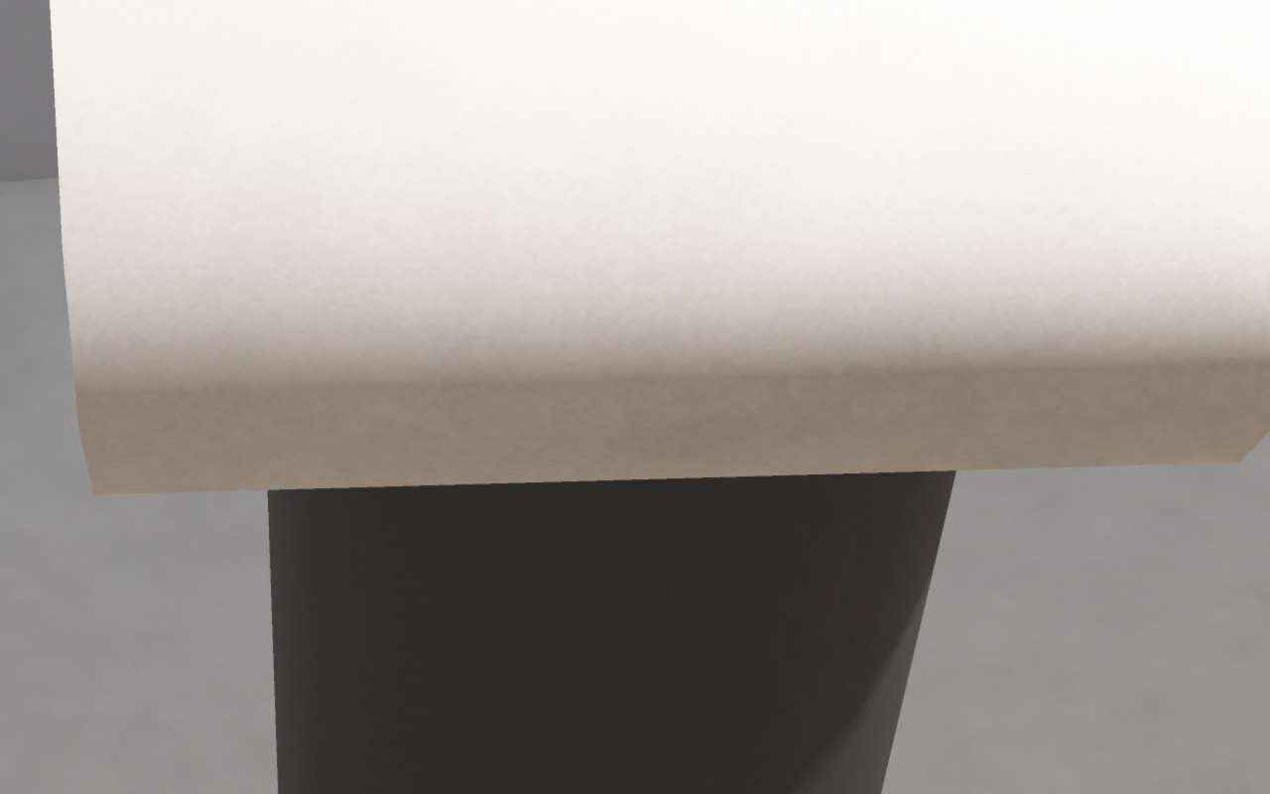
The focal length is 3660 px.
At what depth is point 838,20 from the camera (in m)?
0.303

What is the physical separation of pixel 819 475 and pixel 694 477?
0.047 feet

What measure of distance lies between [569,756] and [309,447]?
0.079 metres

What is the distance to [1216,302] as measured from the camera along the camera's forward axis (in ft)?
1.054

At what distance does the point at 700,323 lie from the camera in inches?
12.51

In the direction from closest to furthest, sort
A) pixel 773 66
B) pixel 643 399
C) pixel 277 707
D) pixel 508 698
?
pixel 773 66 < pixel 643 399 < pixel 508 698 < pixel 277 707

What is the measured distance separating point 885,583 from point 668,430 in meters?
0.070

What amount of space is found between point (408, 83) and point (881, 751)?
0.543ft

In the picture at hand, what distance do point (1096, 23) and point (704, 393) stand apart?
1.91 inches

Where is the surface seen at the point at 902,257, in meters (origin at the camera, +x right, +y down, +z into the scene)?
(0.023, -0.012, 0.314)

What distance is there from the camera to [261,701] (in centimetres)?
235.3

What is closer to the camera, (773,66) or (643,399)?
(773,66)

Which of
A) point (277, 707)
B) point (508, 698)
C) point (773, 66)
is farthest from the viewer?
point (277, 707)

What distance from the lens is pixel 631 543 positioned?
365mm

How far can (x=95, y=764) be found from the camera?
229.7 centimetres

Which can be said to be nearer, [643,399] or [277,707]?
[643,399]

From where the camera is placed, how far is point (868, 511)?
37.7cm

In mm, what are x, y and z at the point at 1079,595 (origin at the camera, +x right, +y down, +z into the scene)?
(301, 134, 2473)

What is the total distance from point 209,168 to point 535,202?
0.027m

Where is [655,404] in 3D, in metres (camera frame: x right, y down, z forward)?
(0.002, 0.001, 0.325)

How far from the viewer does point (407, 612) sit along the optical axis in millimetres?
388

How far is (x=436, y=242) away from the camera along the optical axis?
308 mm
